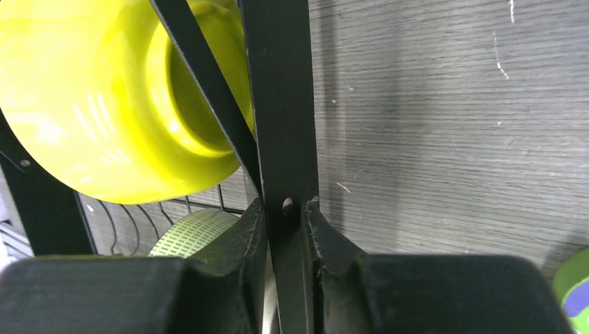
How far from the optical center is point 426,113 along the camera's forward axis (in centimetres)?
14.5

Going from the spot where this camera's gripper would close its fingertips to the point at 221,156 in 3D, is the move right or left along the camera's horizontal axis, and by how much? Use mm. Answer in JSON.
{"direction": "left", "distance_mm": 26}

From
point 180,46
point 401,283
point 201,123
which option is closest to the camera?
point 401,283

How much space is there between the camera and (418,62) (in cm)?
14.0

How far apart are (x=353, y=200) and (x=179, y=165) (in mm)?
104

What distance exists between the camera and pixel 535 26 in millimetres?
116

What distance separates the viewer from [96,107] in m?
0.098

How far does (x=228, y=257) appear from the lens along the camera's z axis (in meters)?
0.078

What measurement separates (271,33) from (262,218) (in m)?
0.068

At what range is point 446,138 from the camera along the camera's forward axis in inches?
5.65

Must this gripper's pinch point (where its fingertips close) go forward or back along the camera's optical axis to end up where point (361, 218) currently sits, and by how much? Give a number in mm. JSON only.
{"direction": "forward", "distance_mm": 31}

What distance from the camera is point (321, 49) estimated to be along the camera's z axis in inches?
6.34

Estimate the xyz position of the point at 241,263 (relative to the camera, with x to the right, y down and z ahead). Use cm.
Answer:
(-1.2, 2.3, 7.6)

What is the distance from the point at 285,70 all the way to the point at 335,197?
97mm

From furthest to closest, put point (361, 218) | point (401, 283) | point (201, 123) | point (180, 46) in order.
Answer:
point (361, 218) → point (201, 123) → point (180, 46) → point (401, 283)

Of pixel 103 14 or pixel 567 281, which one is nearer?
pixel 103 14

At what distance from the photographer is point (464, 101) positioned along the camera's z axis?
0.135m

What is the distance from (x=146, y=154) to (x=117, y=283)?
83 mm

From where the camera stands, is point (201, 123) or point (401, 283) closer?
point (401, 283)

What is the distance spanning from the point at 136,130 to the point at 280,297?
3.50 inches

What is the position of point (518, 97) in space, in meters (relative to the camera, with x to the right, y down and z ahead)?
(0.096, -0.031, 0.125)

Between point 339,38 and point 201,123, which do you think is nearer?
point 201,123

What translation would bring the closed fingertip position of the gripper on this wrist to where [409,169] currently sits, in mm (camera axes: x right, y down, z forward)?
(65, -19, 8)

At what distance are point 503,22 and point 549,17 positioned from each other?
0.046 ft

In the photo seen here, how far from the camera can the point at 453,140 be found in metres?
0.142

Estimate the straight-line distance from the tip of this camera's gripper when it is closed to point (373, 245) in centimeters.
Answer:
6.8

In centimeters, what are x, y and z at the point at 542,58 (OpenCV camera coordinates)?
(9.9, -4.5, 11.8)
